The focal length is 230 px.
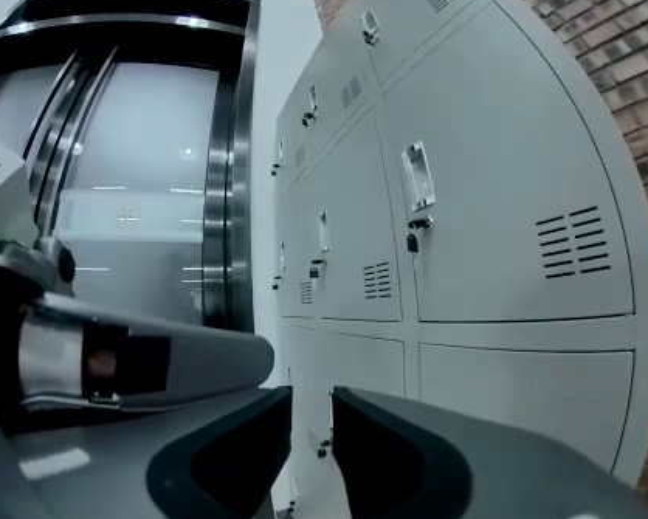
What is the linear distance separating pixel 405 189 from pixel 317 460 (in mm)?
726

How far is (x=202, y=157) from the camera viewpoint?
105.0cm

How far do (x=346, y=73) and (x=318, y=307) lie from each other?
601 millimetres

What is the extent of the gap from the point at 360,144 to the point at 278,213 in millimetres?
494

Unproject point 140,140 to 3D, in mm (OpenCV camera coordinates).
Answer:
(-898, -608, 912)

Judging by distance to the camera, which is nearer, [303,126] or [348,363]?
[348,363]

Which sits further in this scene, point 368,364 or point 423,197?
point 368,364

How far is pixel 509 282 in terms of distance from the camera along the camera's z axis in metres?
0.218

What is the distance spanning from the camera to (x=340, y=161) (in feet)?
1.730

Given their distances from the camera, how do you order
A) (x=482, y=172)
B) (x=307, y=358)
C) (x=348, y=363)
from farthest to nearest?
1. (x=307, y=358)
2. (x=348, y=363)
3. (x=482, y=172)

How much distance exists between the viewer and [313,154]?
647 mm

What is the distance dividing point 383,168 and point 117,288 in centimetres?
104.2

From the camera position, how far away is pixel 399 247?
1.204 feet

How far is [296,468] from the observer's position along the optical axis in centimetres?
64.8

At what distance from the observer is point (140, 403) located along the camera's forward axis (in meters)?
0.062

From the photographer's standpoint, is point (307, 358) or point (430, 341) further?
point (307, 358)

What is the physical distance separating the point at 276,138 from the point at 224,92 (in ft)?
2.068

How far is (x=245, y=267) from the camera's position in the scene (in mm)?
826

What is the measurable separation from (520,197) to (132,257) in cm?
117.1

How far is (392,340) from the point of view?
0.364m

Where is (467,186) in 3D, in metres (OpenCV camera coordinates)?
(0.180, -0.093, 0.267)

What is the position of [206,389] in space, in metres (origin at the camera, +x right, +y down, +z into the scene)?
(-0.047, 0.052, 0.080)

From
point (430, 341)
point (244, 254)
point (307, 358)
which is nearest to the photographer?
point (430, 341)
